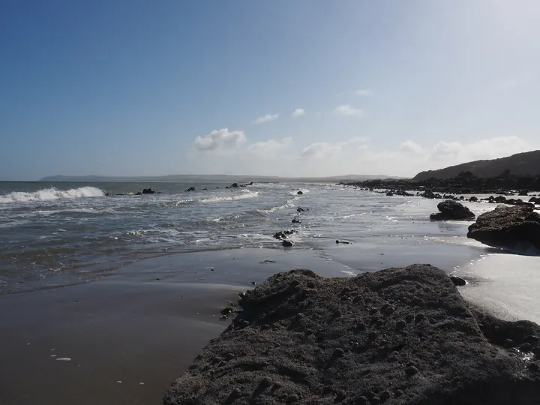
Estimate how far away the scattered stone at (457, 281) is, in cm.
639.1
